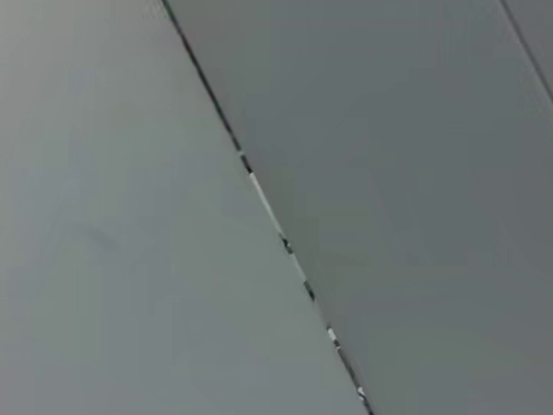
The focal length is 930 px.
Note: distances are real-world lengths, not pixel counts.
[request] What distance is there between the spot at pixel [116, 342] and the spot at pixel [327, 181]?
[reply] 245 mm
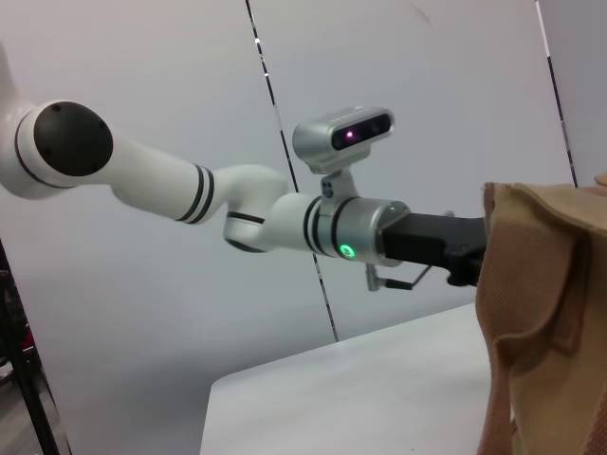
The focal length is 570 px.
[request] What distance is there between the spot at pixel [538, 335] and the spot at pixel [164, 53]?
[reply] 650 mm
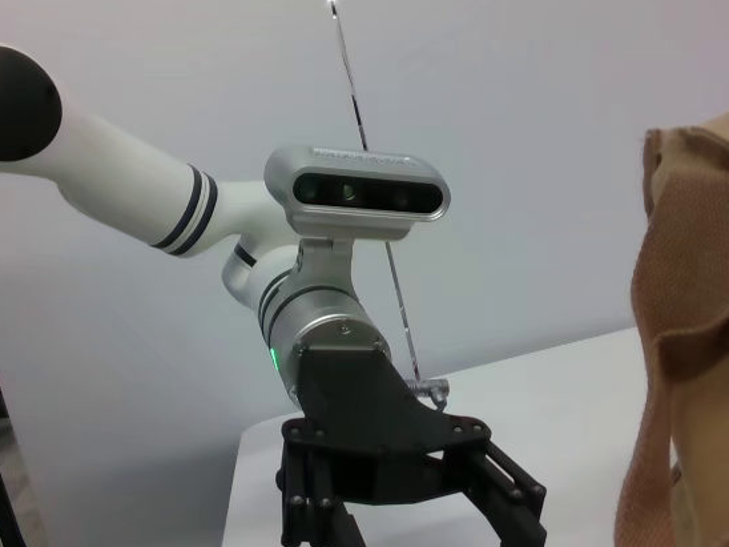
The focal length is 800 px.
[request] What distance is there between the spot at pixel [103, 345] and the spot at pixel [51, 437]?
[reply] 114 mm
